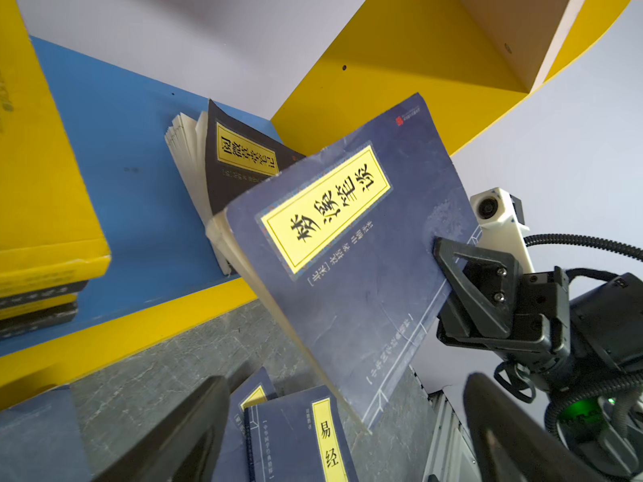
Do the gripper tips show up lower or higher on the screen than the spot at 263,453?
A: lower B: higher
B

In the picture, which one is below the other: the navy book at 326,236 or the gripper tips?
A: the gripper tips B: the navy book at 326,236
A

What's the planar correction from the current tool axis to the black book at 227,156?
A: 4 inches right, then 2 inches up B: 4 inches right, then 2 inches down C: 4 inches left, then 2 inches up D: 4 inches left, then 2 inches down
C

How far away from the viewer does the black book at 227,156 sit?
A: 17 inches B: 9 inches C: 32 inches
B

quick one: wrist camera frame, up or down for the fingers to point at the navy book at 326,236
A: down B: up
B

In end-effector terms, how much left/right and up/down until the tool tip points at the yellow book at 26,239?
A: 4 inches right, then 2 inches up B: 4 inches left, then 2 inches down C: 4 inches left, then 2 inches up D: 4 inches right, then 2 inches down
C

